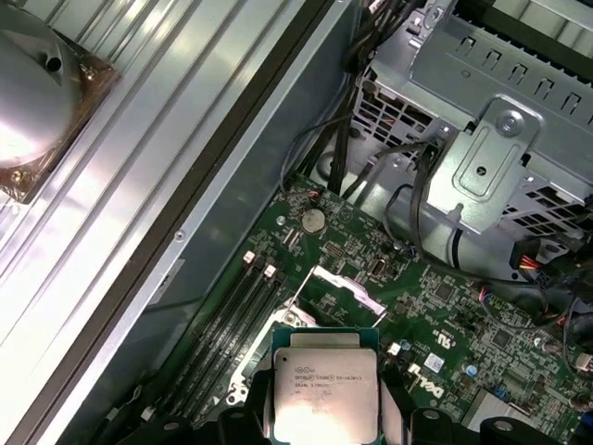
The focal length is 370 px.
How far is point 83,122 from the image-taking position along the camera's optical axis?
1.155 feet

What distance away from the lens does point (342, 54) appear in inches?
10.35

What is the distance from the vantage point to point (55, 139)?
343 millimetres

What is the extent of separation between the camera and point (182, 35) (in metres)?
0.358

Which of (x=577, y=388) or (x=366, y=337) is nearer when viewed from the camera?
(x=366, y=337)

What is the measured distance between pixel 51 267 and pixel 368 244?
29.6 cm

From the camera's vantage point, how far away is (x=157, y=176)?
349 mm

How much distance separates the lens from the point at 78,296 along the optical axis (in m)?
0.341

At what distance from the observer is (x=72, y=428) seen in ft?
0.686

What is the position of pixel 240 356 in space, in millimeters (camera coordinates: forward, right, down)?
(303, -45, 106)

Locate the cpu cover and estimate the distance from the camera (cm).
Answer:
[367,300], 29.6 cm

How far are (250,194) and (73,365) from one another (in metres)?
0.137

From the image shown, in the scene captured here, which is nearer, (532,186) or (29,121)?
(532,186)

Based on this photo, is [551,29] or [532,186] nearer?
[532,186]

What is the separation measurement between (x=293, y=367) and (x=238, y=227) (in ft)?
0.472

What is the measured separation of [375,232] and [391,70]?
128 millimetres

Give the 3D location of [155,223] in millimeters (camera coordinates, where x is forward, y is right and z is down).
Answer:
(167, -64, -2)

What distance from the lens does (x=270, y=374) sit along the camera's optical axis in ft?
0.491
